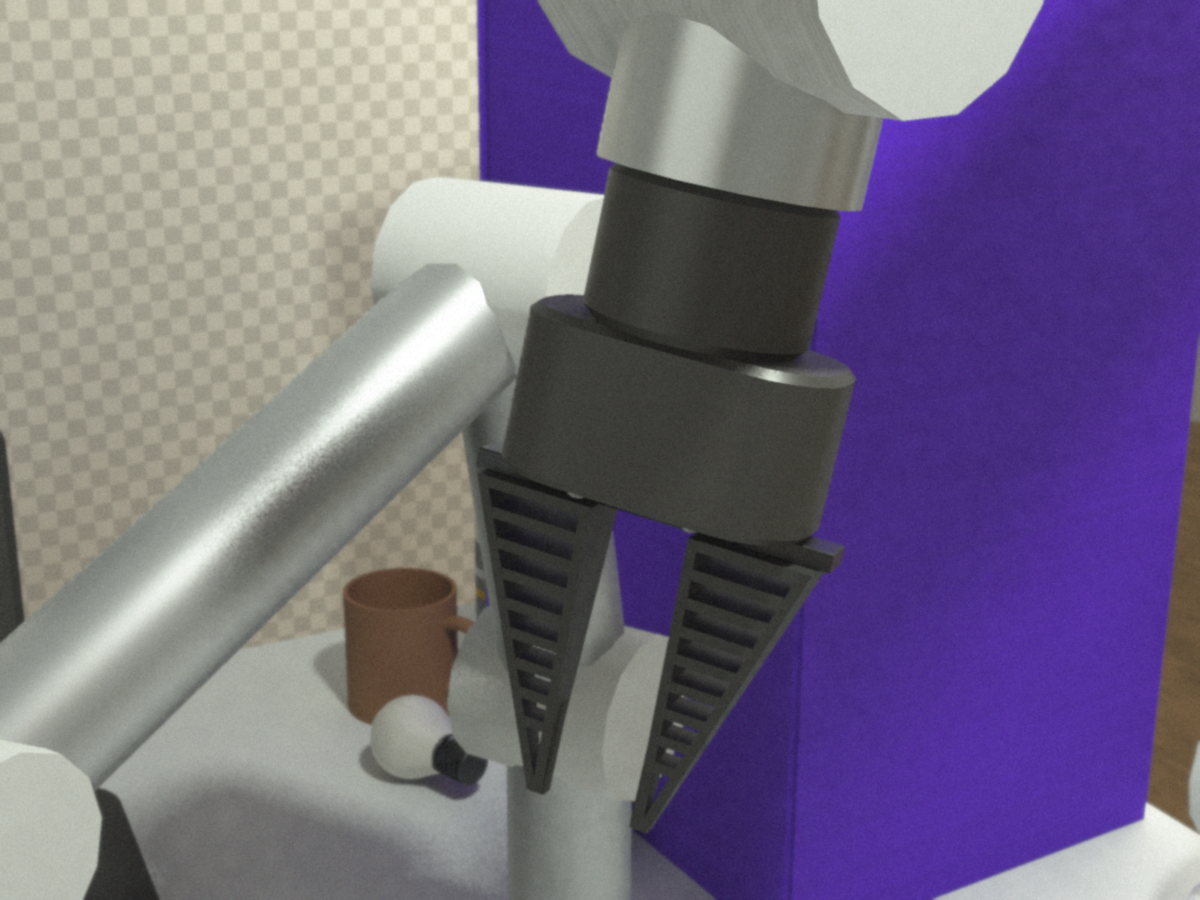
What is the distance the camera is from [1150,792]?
2535 mm

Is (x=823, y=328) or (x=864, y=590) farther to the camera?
(x=864, y=590)

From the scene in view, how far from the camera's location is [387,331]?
2.154 ft

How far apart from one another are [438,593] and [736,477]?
0.789 metres

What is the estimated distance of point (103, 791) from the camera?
3.572 feet

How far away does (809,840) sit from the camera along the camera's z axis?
930 millimetres

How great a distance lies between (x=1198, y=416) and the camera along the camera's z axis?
4232mm

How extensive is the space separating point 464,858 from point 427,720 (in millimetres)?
102

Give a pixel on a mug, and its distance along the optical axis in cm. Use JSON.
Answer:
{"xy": [399, 637], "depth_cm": 117.0}

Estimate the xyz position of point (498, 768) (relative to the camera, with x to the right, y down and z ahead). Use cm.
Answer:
(-6.6, 20.6, 113.9)

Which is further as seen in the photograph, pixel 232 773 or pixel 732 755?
pixel 232 773

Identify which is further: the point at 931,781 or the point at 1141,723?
the point at 1141,723

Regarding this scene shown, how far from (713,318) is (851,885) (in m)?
0.581

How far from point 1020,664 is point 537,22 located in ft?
1.487

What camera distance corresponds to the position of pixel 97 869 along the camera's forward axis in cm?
100.4

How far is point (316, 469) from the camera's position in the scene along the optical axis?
62.8 centimetres

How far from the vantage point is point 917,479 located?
2.953 ft

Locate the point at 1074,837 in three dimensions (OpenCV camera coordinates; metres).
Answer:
(0.282, 0.230, 1.049)
